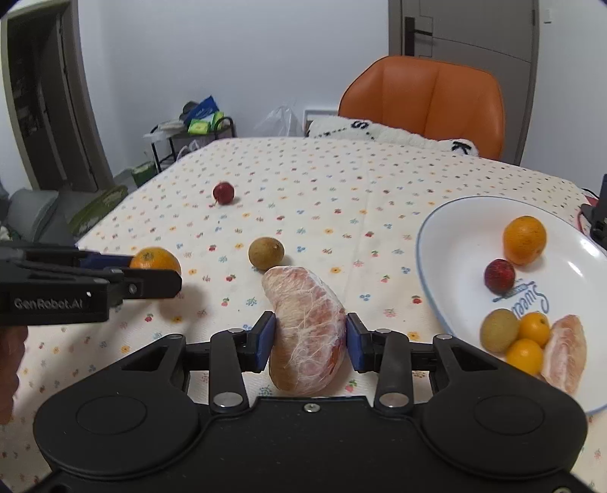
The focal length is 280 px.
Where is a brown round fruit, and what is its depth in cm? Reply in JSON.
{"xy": [266, 253], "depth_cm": 20.9}
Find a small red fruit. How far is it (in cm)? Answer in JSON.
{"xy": [223, 192], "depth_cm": 29.7}
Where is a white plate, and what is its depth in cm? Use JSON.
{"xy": [455, 235], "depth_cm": 20.8}
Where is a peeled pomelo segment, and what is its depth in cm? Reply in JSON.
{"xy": [305, 326], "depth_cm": 13.0}
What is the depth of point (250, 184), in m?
0.341
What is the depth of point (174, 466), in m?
0.034
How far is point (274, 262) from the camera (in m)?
0.213
